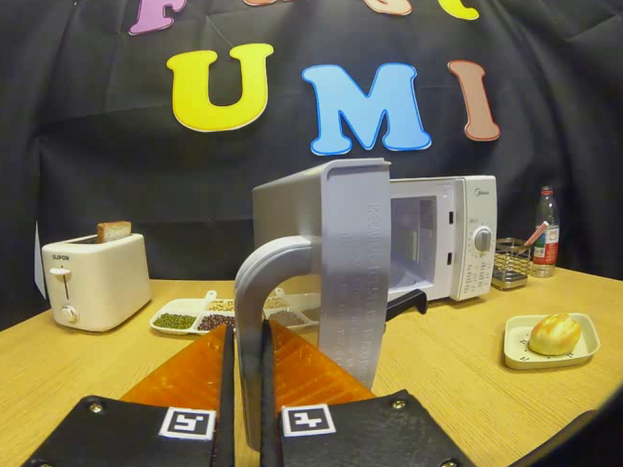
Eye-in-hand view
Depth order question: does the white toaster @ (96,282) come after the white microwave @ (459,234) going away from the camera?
No.
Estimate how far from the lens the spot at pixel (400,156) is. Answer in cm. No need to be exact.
79 cm.
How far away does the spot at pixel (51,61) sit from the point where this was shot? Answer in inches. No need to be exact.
24 in.
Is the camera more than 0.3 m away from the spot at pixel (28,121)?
Yes.
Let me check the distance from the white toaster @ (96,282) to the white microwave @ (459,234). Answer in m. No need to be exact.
0.58 m.
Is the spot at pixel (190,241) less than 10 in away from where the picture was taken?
No.
